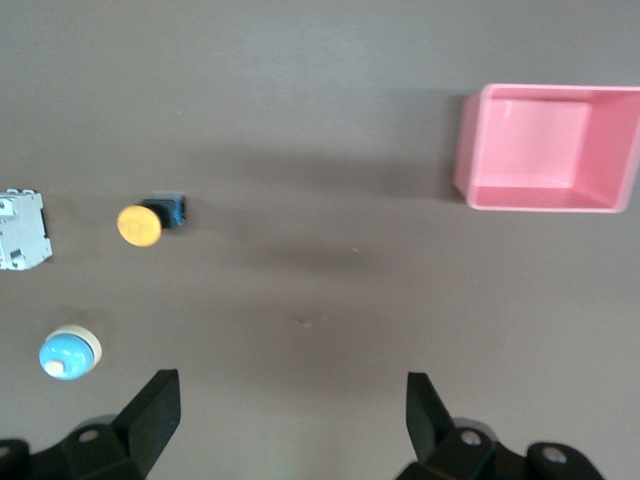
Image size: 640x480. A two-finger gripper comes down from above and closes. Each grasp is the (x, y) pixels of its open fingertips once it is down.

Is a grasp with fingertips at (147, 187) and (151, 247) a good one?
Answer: Yes

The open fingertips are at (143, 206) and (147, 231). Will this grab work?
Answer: No

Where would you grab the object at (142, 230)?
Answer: [[133, 192], [170, 242]]

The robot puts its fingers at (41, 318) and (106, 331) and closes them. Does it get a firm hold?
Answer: No

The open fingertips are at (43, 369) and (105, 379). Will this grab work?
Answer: No

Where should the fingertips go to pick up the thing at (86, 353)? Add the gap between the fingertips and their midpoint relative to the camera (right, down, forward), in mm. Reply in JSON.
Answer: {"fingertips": [[46, 326], [102, 370]], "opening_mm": 83, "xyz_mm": [-304, 132, 470]}

